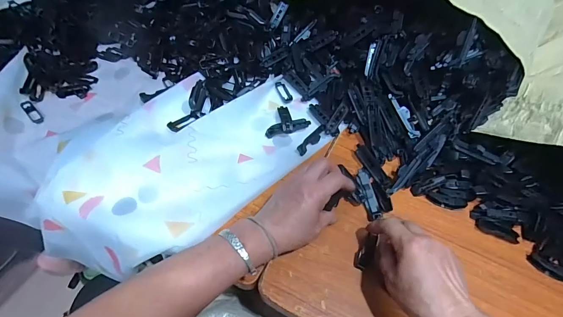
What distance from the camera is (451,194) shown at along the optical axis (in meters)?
0.454

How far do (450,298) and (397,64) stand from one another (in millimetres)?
341

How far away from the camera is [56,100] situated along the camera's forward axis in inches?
21.96

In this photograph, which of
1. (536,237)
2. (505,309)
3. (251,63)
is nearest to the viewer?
(505,309)

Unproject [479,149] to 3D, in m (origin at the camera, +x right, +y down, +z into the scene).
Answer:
(0.286, -0.013, 0.452)

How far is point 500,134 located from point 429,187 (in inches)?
4.90

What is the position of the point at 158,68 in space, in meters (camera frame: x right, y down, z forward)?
(-0.235, -0.171, 0.598)

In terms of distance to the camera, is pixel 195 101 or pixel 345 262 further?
pixel 195 101

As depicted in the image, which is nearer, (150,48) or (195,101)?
(195,101)

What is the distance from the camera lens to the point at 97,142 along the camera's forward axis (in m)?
0.463

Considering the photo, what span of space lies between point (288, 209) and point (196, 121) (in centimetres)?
23.2

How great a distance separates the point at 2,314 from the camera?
873 mm

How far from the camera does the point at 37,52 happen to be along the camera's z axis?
0.583 m

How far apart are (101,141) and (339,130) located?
371 mm

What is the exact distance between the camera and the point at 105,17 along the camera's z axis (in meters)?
0.658

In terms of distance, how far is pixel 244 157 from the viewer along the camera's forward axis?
0.485 metres

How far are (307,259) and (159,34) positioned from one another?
1.691ft

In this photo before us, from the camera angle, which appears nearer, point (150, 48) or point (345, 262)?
point (345, 262)

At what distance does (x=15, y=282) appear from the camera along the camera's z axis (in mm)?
935

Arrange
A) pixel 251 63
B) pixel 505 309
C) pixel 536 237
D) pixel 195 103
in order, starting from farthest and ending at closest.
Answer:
1. pixel 251 63
2. pixel 195 103
3. pixel 536 237
4. pixel 505 309

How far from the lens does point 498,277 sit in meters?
0.401

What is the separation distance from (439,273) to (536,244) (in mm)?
218

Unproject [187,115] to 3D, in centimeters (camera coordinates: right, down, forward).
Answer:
(-15.7, -7.2, 52.6)
